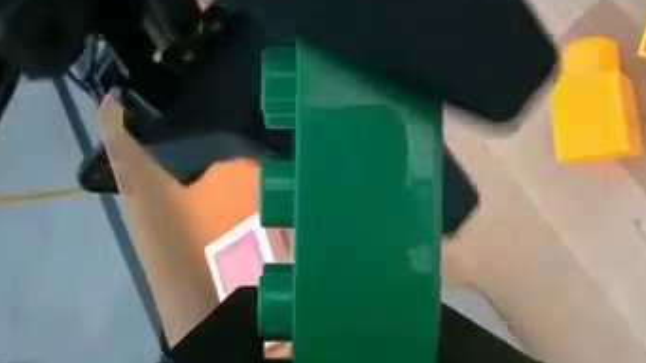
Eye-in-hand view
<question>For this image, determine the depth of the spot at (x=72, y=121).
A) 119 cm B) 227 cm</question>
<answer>B)</answer>
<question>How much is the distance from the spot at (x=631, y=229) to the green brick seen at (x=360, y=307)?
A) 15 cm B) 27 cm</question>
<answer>B)</answer>
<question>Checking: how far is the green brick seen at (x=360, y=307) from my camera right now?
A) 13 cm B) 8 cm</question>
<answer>B)</answer>
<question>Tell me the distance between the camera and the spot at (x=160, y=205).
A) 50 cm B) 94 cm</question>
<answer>A)</answer>
